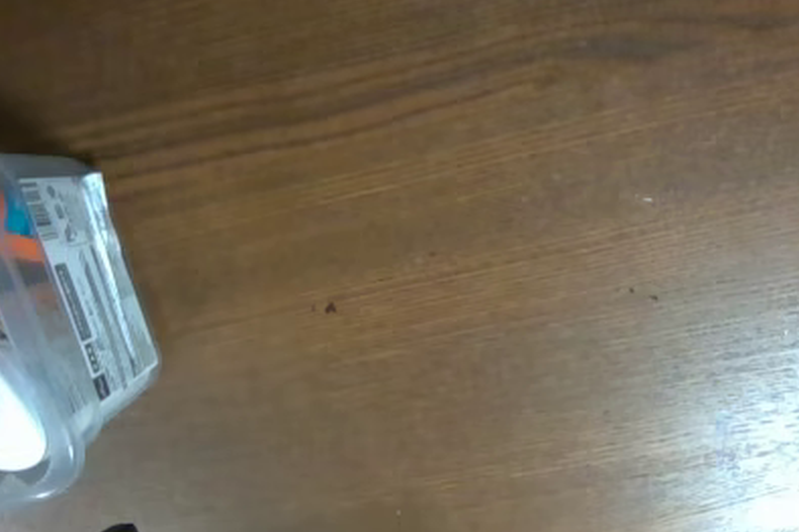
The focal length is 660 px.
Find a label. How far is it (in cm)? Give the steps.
Pixel: (63, 199)
Edges: (59, 178), (124, 388)
Span in pixels = sqrt((124 - 59)**2 + (388 - 178)**2) = 220 px
Physical span ~ 9.1 cm
Depth = focal length * physical span / span in pixels = 660 * 9.1 / 220 = 27.3 cm
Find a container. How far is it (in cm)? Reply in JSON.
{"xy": [45, 259], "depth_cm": 24.1}
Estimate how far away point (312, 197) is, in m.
0.30
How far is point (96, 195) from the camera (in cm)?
29.3
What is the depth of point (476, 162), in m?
0.29
